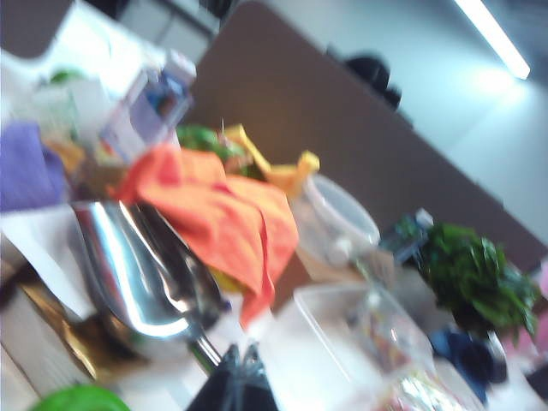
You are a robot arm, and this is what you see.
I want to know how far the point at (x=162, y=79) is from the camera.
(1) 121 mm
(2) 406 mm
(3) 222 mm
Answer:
(2) 406 mm
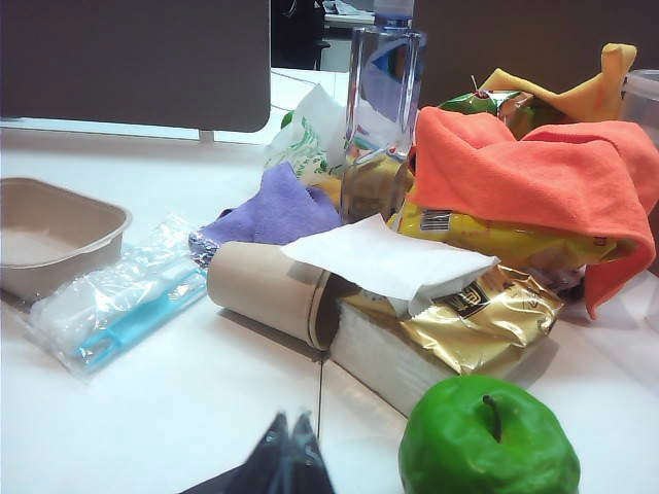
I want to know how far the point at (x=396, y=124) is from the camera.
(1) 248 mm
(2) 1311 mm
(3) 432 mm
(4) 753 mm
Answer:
(3) 432 mm
